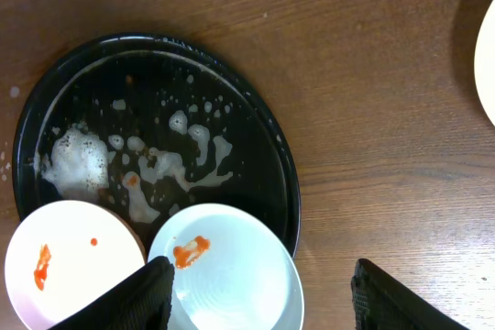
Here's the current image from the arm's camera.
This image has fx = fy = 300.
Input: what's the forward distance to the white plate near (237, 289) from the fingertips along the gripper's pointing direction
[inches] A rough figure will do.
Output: 7 in more.
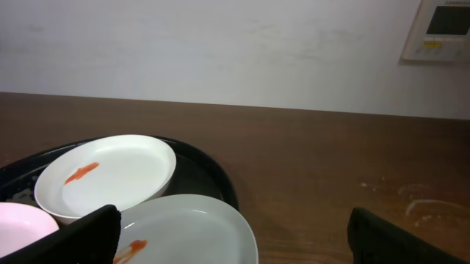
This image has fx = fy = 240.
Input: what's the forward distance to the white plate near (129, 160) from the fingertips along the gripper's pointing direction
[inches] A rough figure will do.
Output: 11 in more.
